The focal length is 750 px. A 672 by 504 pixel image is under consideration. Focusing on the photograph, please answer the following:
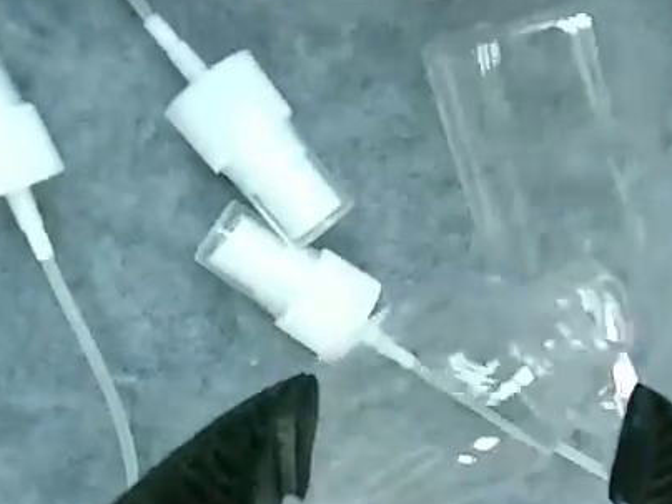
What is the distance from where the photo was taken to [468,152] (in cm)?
17.8

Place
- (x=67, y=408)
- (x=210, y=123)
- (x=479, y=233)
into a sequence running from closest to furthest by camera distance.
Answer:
(x=210, y=123), (x=479, y=233), (x=67, y=408)

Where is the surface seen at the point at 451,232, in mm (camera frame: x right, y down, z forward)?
(29, -5, 184)

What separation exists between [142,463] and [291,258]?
0.267 ft

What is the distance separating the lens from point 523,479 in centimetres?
20.7

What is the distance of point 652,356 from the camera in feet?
0.63

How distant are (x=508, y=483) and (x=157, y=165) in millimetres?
128

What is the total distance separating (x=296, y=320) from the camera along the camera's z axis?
0.583ft

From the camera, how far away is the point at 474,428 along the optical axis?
203 mm

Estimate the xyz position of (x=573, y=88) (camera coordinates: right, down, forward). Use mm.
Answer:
(55, -38, 171)

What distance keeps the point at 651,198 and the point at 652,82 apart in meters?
0.03

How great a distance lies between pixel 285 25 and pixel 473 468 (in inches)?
5.01

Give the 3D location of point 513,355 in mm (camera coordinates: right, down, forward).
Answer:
(47, 27, 194)

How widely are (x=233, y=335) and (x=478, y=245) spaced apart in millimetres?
68

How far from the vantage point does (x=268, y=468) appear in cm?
10.7

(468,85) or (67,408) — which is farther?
(67,408)

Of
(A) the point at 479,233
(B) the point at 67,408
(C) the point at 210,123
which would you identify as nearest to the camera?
(C) the point at 210,123

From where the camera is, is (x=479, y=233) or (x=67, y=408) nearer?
(x=479, y=233)

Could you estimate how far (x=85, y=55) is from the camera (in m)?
0.18

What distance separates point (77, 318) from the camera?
20.0cm

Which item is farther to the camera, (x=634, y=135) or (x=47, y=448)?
(x=47, y=448)

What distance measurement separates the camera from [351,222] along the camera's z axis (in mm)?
185

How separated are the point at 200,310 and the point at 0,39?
7.8 centimetres
